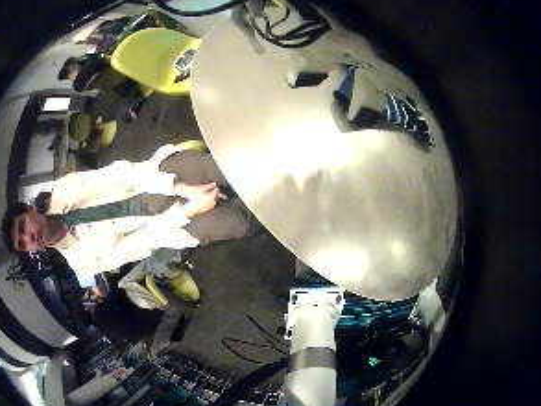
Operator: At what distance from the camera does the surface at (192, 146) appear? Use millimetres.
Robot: It's 568 millimeters away.
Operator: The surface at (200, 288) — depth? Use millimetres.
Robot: Maybe 1148 millimeters.
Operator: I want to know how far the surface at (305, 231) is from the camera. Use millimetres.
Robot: Looks like 224 millimeters.
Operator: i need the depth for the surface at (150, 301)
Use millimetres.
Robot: It's roughly 614 millimeters from the lens.
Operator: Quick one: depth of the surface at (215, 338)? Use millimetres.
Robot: Approximately 1152 millimeters.
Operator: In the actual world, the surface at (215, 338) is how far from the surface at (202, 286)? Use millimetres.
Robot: My estimate is 876 millimeters.
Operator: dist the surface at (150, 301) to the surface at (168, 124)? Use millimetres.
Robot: approx 1708 millimeters
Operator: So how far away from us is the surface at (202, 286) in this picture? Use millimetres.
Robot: About 1147 millimeters.
